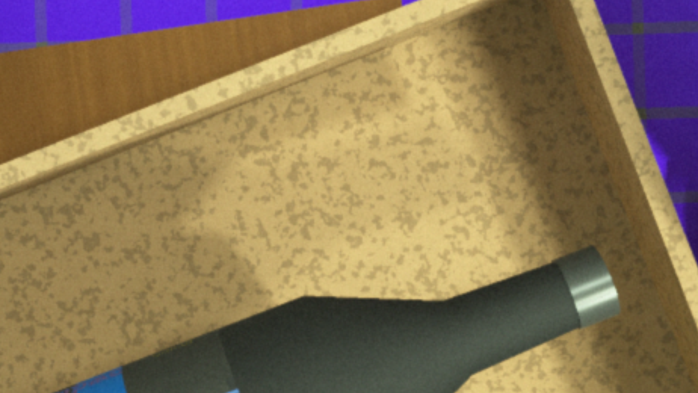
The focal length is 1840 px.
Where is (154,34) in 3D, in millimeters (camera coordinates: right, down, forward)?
(-89, -74, 843)

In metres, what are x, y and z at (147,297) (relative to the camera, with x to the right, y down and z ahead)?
(-0.092, 0.046, 0.848)

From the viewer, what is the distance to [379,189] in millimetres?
841

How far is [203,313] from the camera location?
847 mm

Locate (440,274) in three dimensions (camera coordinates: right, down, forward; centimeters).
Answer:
(4.2, 3.6, 84.2)

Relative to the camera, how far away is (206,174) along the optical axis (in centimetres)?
84.4

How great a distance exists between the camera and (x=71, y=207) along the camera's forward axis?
0.847 m

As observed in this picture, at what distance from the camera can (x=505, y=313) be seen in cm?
71.8

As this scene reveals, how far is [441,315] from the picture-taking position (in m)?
0.718

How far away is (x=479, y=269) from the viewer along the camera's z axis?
84.1 cm

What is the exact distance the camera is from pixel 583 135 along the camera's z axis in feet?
2.745

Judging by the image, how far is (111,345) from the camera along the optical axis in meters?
0.850
